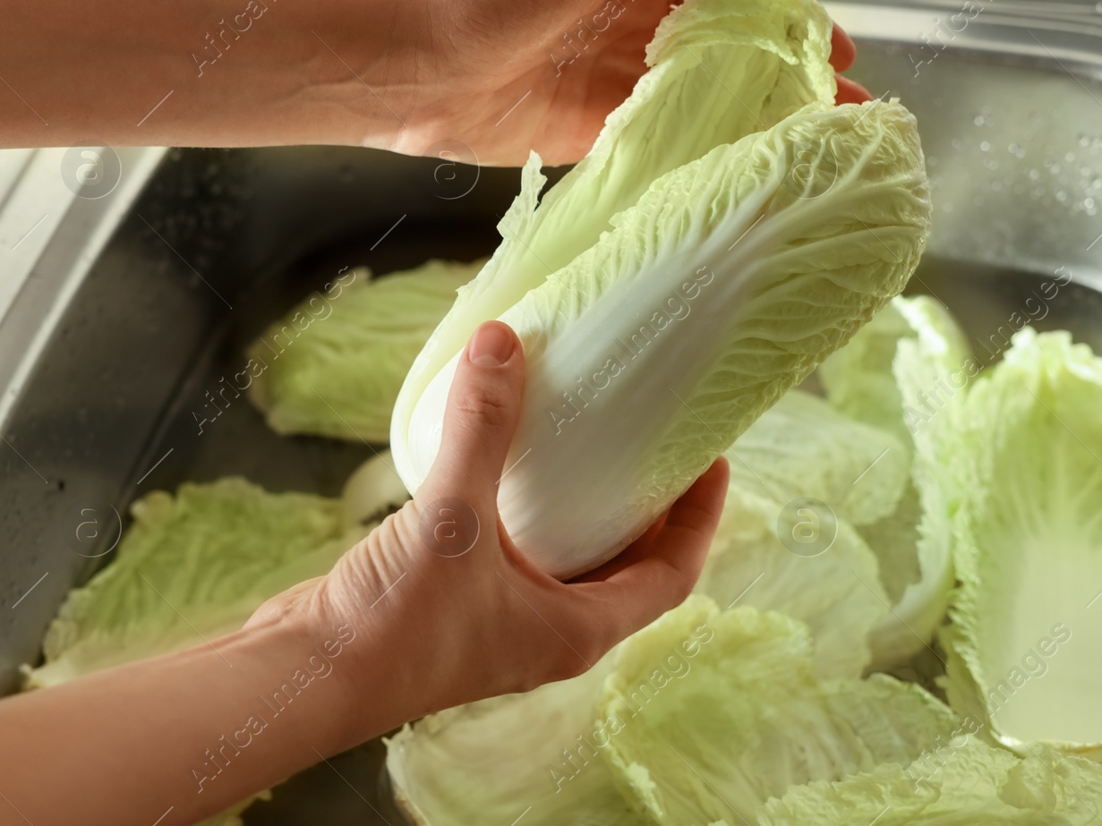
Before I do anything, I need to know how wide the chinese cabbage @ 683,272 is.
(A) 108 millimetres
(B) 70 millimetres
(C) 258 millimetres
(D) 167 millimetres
A
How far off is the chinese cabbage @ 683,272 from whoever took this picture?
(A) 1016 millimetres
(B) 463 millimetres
B
